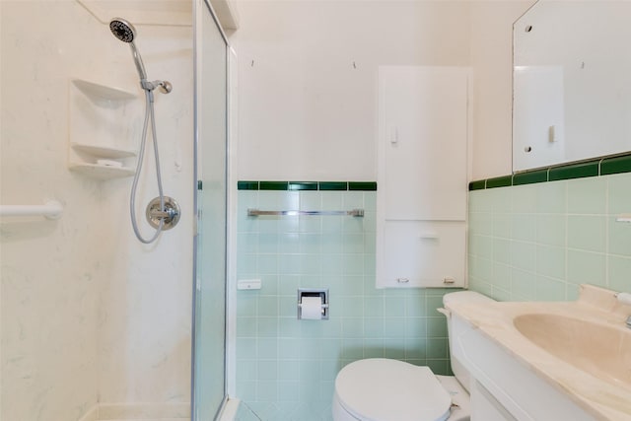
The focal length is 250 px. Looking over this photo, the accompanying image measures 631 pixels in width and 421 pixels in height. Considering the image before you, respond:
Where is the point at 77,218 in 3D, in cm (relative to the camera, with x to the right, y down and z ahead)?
(-110, 4, 118)

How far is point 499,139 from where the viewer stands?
1.18 m

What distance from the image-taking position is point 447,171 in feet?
4.44

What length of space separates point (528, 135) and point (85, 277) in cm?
205

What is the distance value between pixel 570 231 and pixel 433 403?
2.49 feet

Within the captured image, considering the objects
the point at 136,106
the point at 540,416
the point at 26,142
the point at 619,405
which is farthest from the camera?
the point at 136,106

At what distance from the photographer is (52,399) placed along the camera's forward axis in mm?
1073

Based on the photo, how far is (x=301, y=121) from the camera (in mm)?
1355

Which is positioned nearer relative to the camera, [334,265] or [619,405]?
[619,405]

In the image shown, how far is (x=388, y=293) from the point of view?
1355 mm

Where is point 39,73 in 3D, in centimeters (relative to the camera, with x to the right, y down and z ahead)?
(-109, -54, 100)

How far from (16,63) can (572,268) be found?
2072mm

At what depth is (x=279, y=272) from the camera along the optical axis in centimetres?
134

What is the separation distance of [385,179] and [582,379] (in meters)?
1.03

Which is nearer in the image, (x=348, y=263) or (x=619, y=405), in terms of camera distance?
(x=619, y=405)

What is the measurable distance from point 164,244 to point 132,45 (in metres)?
0.90

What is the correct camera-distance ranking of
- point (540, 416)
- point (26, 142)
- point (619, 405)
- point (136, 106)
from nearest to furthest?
point (619, 405), point (540, 416), point (26, 142), point (136, 106)

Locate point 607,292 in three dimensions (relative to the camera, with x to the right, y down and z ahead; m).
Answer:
(0.83, 0.23, 0.72)

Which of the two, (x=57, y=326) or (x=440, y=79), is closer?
(x=57, y=326)

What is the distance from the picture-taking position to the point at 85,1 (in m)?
1.18

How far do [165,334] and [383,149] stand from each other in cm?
150

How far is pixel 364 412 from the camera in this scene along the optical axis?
2.86ft

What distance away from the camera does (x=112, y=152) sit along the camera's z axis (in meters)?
1.19
